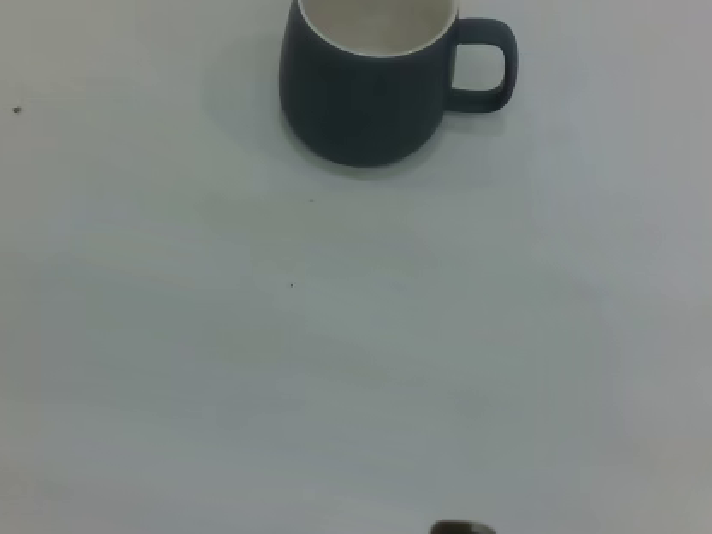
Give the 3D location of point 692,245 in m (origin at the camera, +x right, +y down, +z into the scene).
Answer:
(0.179, -0.011, 0.573)

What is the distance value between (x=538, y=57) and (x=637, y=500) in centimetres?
27.4

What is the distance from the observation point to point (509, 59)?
58.9cm

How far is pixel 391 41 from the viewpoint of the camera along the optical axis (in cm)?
58.4

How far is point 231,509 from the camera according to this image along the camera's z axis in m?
0.475

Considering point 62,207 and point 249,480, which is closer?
point 249,480

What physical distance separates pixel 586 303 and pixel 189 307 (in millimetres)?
205

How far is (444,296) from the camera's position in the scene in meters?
0.543

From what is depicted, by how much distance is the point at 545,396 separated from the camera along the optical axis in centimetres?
51.9

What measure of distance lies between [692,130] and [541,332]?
166 mm

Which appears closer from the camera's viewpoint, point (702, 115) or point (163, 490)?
point (163, 490)

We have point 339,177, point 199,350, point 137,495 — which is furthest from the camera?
point 339,177

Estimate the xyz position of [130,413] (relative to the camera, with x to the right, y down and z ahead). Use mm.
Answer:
(-108, 71, 495)

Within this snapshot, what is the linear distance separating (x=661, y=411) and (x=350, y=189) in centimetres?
19.8

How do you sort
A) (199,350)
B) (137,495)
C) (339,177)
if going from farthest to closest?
(339,177) > (199,350) > (137,495)

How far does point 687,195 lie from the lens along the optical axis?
59.0 cm

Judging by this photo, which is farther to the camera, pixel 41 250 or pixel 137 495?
pixel 41 250

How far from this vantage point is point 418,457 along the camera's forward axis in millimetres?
496

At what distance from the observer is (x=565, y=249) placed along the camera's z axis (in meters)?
0.566

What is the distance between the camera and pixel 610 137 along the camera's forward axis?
23.91 inches

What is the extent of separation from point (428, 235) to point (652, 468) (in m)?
0.163

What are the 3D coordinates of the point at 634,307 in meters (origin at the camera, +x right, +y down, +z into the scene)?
(0.143, 0.021, 0.550)
